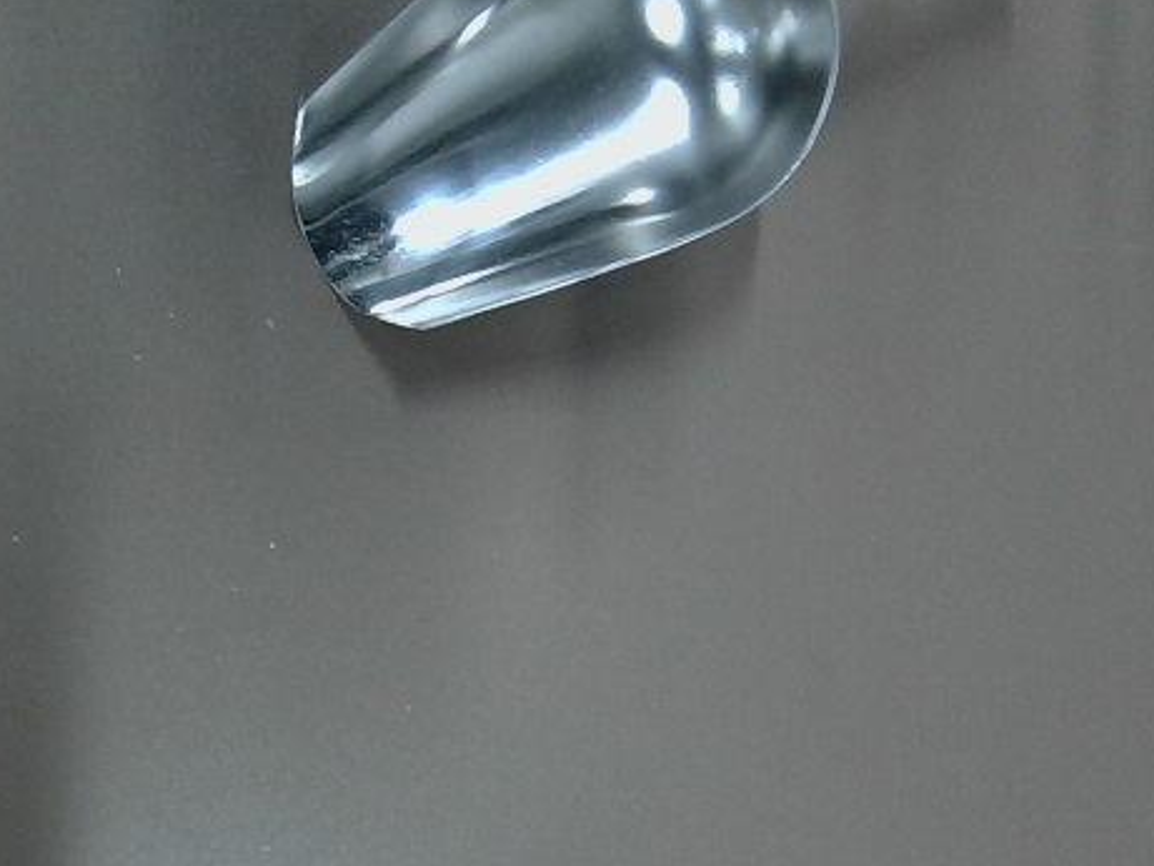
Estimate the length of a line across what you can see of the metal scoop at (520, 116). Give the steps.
Real size ≈ 14.8 cm
Edge pixels: (293, 193), (834, 12)
Size in the image = √((834 − 293)² + (193 − 12)²) = 570 px
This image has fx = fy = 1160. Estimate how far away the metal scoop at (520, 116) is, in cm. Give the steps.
Distance = focal length × real size ÷ size in the image = 1160 × 14.8 ÷ 570 = 30.1 cm
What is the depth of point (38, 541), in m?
0.322
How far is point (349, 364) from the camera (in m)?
0.331
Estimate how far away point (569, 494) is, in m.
0.340
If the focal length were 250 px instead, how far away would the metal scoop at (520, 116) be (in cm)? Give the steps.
Distance = focal length × real size ÷ size in the image = 250 × 14.8 ÷ 570 = 6.5 cm
